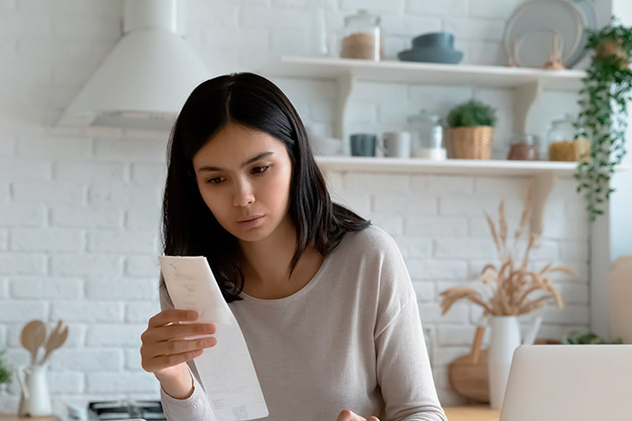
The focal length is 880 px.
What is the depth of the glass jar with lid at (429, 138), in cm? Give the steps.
Endpoints: (423, 109), (431, 159)
Real span ~ 18.3 cm
Span in pixels = sqrt((431 - 423)**2 + (159 - 109)**2) = 51 px
Depth = focal length * real span / span in pixels = 880 * 18.3 / 51 = 315.8 cm
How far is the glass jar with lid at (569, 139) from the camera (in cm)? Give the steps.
Endpoints: (567, 115), (567, 161)
Real span ~ 17.2 cm
Span in pixels = 161 - 115 = 46 px
Depth = focal length * real span / span in pixels = 880 * 17.2 / 46 = 329.0 cm
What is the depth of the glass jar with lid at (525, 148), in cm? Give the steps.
Endpoints: (509, 148), (539, 148)
Real span ~ 11.2 cm
Span in pixels = 539 - 509 = 30 px
Depth = focal length * real span / span in pixels = 880 * 11.2 / 30 = 328.5 cm
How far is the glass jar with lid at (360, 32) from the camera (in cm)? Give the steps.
Endpoints: (360, 9), (360, 59)
Real span ~ 17.8 cm
Span in pixels = 59 - 9 = 50 px
Depth = focal length * real span / span in pixels = 880 * 17.8 / 50 = 313.3 cm
